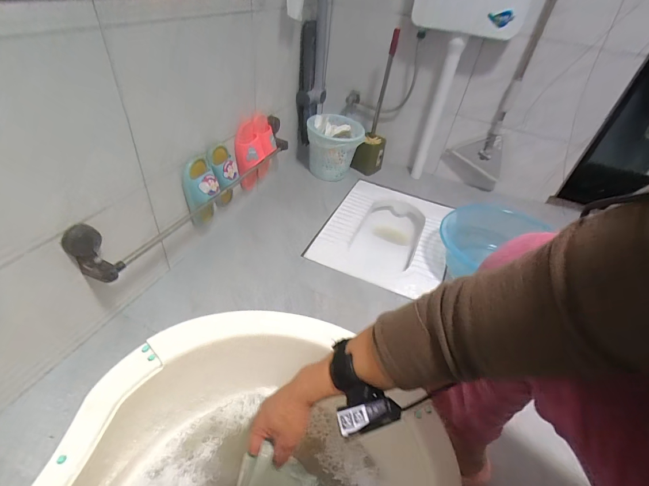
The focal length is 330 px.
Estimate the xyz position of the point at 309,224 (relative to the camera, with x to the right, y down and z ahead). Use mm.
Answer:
(-55, -66, 1191)

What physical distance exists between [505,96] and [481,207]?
49.5 cm

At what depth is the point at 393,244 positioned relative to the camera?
1.291 metres

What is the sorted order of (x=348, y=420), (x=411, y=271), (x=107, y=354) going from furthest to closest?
(x=411, y=271) → (x=107, y=354) → (x=348, y=420)

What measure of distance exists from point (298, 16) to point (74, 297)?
3.522ft

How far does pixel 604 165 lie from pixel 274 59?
4.660 feet

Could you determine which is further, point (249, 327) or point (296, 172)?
point (296, 172)

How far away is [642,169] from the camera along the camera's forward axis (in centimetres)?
140.2

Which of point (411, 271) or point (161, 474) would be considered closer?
point (161, 474)

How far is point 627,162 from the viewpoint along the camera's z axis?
4.588 feet

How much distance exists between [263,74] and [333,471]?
1083mm

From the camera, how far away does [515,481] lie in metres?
0.624

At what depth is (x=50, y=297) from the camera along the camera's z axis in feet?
2.349

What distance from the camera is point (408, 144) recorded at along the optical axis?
1.490m

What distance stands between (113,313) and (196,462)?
419mm

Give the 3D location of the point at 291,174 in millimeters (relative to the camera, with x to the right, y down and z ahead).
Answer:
(-129, -265, 1280)

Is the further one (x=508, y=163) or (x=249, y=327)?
(x=508, y=163)

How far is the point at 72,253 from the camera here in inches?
24.27

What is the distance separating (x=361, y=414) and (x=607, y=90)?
1.401 metres

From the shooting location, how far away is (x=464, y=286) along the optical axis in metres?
0.310

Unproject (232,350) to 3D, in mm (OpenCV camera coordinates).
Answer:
(-157, 184, 562)

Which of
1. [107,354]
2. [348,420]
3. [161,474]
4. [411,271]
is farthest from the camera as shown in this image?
[411,271]

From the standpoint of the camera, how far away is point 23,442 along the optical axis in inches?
22.51
